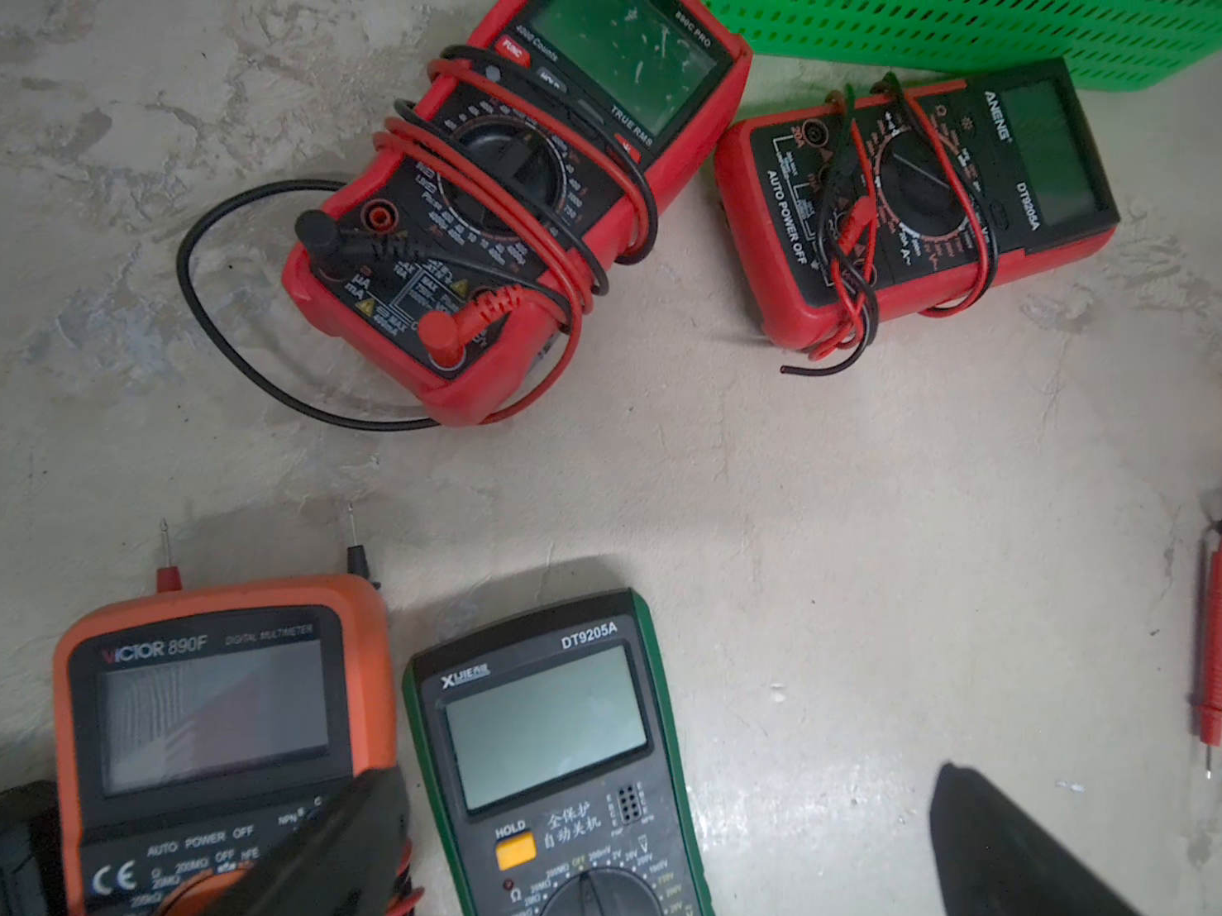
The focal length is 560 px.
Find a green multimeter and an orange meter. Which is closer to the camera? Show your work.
Green multimeter: pixel (540, 700), depth: about 18.8 cm
Orange meter: pixel (220, 694), depth: about 15.5 cm
Compare the depths: 15.5 < 18.8
Closer to the camera: orange meter
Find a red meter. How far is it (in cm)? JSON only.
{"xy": [517, 183], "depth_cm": 16.7}
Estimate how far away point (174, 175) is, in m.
0.204
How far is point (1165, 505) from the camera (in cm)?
28.0
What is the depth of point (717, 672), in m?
0.226
